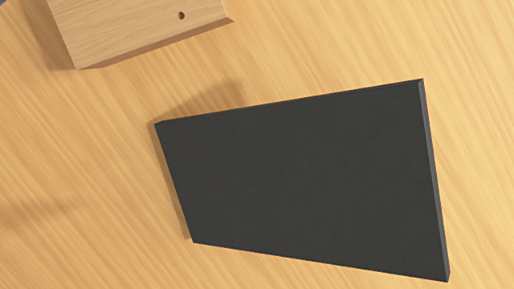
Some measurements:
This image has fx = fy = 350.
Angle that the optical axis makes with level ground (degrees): 75
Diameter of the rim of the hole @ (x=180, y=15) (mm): 5
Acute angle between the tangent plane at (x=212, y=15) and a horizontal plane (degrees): 1
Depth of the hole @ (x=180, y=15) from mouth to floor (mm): 4
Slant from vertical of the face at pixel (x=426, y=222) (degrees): 60
